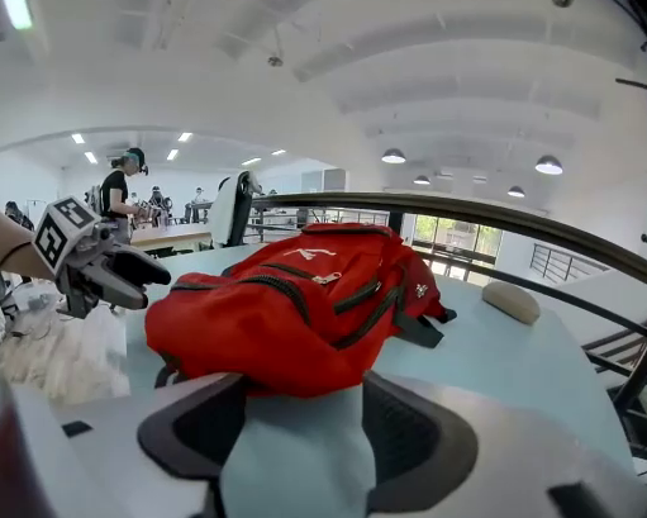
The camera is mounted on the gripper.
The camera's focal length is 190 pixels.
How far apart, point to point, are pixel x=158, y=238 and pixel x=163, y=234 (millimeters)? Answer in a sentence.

The distance separating pixel x=158, y=238 and pixel x=163, y=234 is roughly 184 millimeters.

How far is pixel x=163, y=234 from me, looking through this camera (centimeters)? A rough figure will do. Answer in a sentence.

Measured from the camera, pixel x=163, y=234 is 122 centimeters away.

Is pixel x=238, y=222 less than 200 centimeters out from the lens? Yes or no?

Yes

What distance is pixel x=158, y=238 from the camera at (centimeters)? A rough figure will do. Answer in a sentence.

From the viewpoint of this photo, pixel x=158, y=238 is 107 centimeters away.

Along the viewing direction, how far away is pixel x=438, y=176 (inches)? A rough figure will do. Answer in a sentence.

The distance between the lens and pixel x=438, y=176 is 232 inches.

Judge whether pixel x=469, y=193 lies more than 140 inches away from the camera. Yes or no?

Yes

